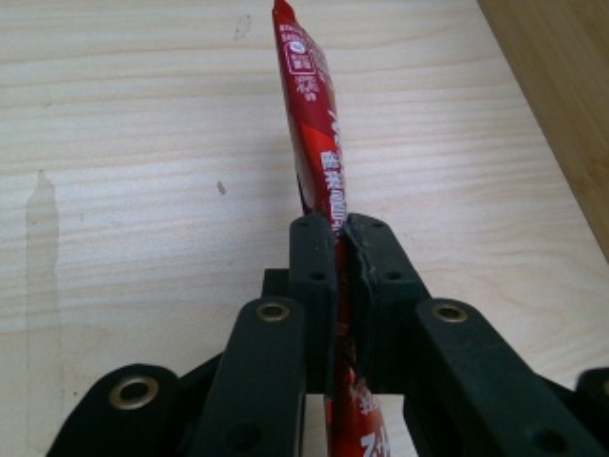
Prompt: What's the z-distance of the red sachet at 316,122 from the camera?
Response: 10.9 centimetres, roughly.

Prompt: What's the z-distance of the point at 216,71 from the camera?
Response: 17.1 centimetres, roughly.

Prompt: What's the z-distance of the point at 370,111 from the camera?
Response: 17.5 centimetres, roughly.

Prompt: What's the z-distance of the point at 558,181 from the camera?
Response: 17.4 centimetres, roughly.

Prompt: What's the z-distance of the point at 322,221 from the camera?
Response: 9.8 centimetres, roughly.

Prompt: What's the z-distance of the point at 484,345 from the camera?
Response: 6.4 centimetres, roughly.

